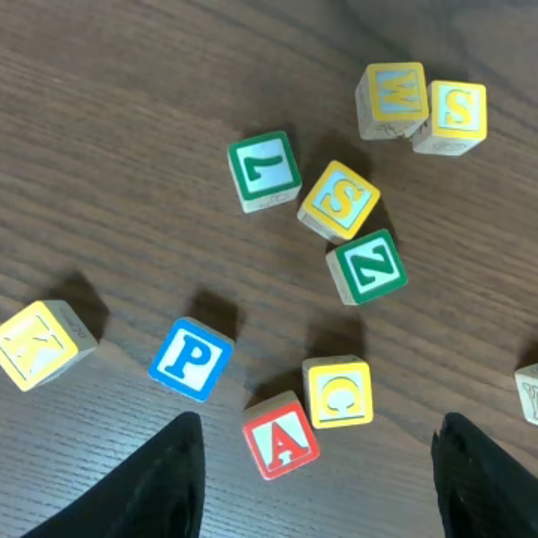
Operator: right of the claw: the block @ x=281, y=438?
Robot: Nope
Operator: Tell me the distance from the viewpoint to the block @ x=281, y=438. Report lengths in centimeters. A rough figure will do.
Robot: Approx. 23 cm
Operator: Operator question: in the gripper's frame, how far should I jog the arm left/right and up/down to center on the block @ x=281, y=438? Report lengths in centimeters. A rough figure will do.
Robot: 2 cm left, 10 cm down
